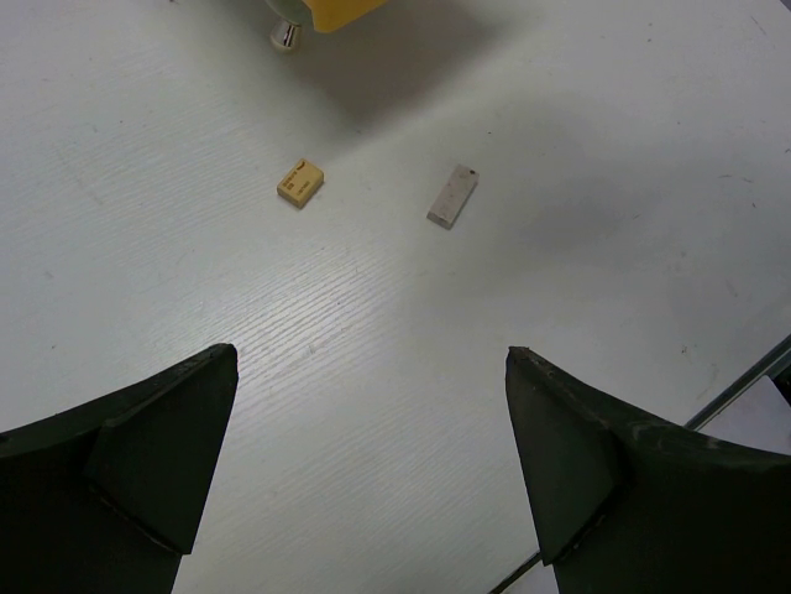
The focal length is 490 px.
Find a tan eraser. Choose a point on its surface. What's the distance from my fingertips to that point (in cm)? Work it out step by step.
Where the fingertips would meet: pixel (368, 356), depth: about 14.9 cm
Tan eraser: pixel (303, 180), depth: about 37.4 cm
Forward = object depth - fingertip depth = 37.4 - 14.9 = 22.5 cm
Right of the fingertips: about -5.8 cm
Down from the fingertips: about -11.0 cm
Straight-line distance = sqrt(forward^2 + right^2 + down^2) = sqrt(22.5^2 + (-5.8)^2 + (-11.0)^2) = 25.7 cm
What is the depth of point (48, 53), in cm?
38.6
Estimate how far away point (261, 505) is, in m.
0.315
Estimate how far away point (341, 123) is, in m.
0.407
